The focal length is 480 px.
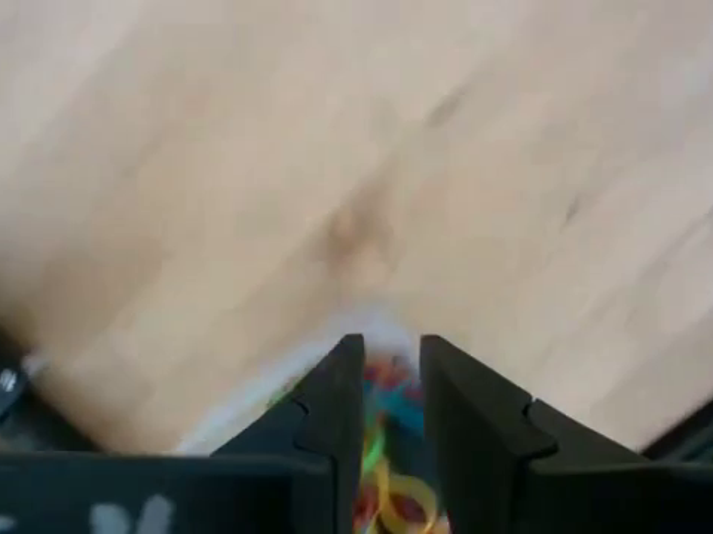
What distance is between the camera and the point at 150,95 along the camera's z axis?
0.805 feet

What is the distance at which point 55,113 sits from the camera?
0.246 metres

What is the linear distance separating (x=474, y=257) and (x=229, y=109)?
153 mm

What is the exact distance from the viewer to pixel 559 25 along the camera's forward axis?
9.53 inches

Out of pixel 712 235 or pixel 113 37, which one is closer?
pixel 113 37

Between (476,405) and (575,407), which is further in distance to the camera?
(575,407)

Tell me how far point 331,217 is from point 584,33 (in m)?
0.155

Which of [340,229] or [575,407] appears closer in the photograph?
[340,229]

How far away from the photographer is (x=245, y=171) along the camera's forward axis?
25.5cm

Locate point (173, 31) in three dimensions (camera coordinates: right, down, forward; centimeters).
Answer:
(-9.3, -11.9, 23.9)

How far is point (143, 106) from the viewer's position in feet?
0.809

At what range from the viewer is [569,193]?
10.28 inches

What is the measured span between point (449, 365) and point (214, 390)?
22.9cm

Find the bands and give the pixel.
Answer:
(391, 473)

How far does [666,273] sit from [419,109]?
16.4cm

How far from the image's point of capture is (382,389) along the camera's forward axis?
26.8 centimetres

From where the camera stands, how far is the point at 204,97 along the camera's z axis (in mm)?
246

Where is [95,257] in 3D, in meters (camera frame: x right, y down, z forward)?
(-0.148, -0.006, 0.264)
